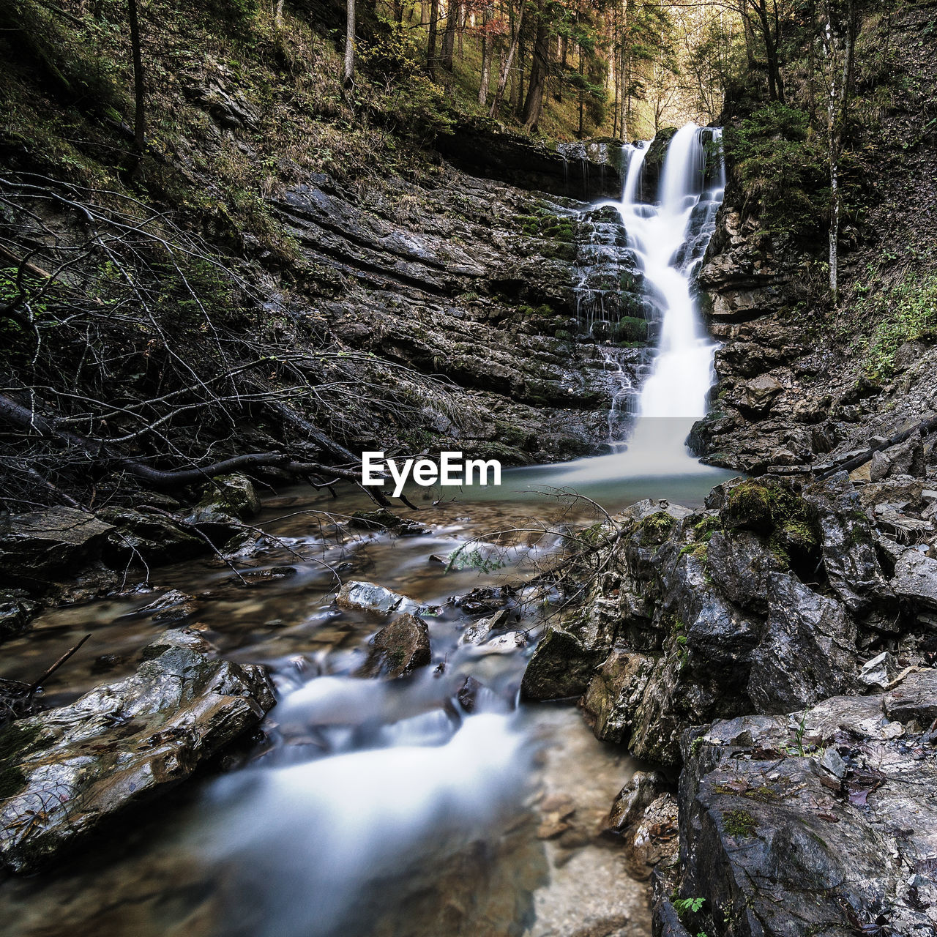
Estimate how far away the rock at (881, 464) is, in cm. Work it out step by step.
Edge pixels: (879, 451), (876, 481)
Physical size ≈ 28.8 cm
Apparent size = √((879 - 876)² + (481 - 451)²) = 30 px
Focal length ≈ 480 px
Distance from the camera = focal length · physical size / apparent size = 480 · 28.8 / 30 = 460.8 cm
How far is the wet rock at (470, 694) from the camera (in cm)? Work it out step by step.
Edge pixels: (474, 678), (463, 709)
Physical size ≈ 24.2 cm
Apparent size = √((474 - 463)² + (709 - 678)²) = 33 px
Distance from the camera = focal length · physical size / apparent size = 480 · 24.2 / 33 = 352.0 cm
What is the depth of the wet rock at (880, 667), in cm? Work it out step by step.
Edge pixels: (863, 684), (893, 656)
Physical size ≈ 16.5 cm
Apparent size = √((893 - 863)² + (684 - 656)²) = 41 px
Distance from the camera = focal length · physical size / apparent size = 480 · 16.5 / 41 = 193.2 cm
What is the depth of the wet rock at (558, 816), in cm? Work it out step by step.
Edge pixels: (555, 793), (555, 837)
Physical size ≈ 23.4 cm
Apparent size = 837 - 793 = 44 px
Distance from the camera = focal length · physical size / apparent size = 480 · 23.4 / 44 = 255.3 cm
